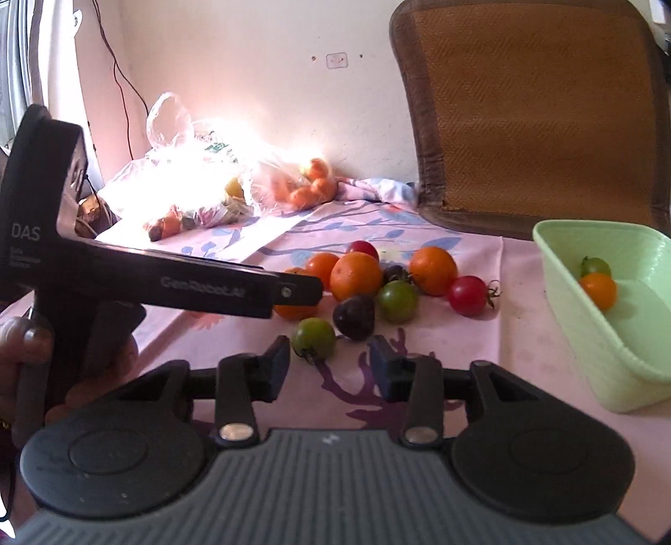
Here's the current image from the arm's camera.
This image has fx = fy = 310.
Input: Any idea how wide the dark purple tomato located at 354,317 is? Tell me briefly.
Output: 0.027 metres, roughly.
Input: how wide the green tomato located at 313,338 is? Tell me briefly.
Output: Maybe 0.026 metres.
